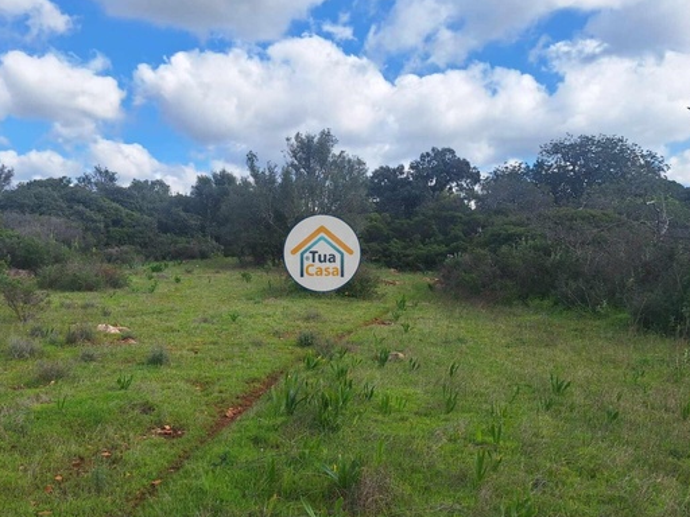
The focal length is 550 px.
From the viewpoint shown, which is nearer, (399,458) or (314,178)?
(399,458)

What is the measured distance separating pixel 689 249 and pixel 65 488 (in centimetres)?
1214

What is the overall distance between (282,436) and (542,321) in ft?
28.5

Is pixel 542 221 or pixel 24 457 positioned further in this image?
pixel 542 221

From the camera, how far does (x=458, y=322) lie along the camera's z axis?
11460 mm

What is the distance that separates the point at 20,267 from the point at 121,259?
20.0 ft

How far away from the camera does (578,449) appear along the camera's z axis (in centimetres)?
446

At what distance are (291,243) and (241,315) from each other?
7.58ft

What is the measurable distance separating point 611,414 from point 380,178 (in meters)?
35.6

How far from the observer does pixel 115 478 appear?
378 cm

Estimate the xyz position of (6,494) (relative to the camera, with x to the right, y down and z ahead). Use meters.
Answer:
(-2.21, 1.54, 3.49)

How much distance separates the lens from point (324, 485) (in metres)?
3.58

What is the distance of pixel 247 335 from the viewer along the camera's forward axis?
9093 millimetres

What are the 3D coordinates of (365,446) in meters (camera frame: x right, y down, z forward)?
(0.16, 1.47, 4.31)

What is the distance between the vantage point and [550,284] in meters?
14.3

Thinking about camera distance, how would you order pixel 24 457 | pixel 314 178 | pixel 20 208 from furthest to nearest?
1. pixel 20 208
2. pixel 314 178
3. pixel 24 457

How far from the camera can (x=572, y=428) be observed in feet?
16.3

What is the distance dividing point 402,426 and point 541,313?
9.17 metres

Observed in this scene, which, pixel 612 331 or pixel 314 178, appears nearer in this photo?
pixel 612 331

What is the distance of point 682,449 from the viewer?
178 inches

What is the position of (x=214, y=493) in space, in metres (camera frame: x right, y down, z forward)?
(-0.84, 1.52, 3.52)

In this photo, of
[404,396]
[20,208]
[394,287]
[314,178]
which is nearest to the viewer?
[404,396]

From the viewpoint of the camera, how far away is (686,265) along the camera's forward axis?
1119 cm
